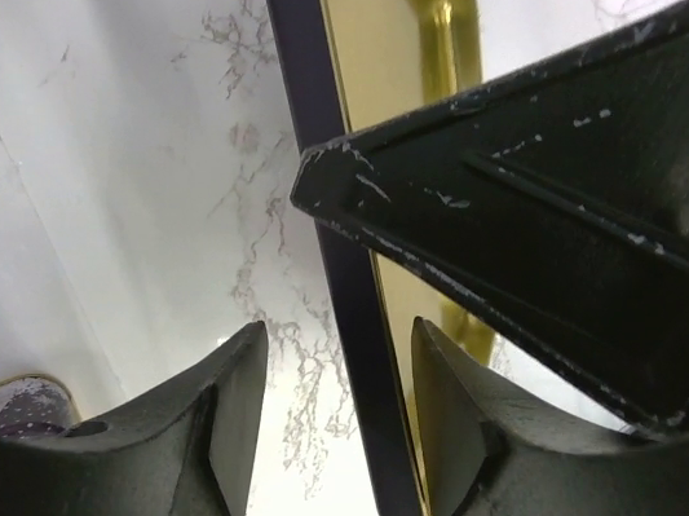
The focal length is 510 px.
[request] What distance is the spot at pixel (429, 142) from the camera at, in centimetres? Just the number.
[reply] 9.2
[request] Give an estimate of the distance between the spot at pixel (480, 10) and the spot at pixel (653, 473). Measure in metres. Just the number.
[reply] 0.264
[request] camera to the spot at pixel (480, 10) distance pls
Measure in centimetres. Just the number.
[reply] 25.7
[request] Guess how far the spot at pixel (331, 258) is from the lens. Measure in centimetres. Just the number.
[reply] 11.5
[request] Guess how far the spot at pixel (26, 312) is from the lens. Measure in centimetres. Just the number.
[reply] 17.6
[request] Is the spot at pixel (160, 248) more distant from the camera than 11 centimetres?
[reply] Yes
